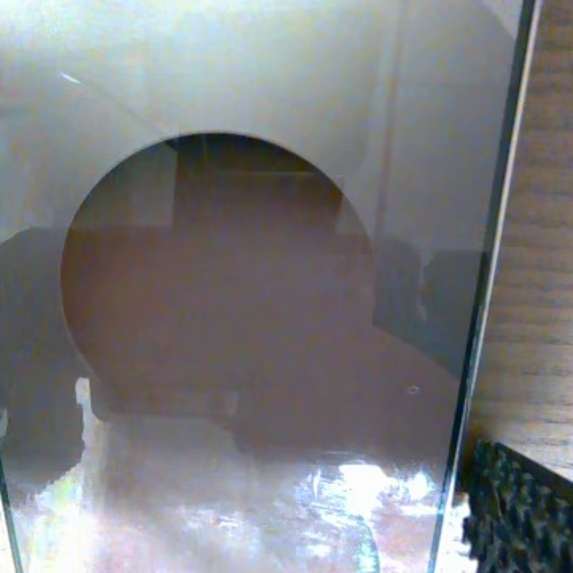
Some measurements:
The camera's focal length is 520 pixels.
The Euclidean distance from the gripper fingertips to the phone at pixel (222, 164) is 5.6 centimeters.
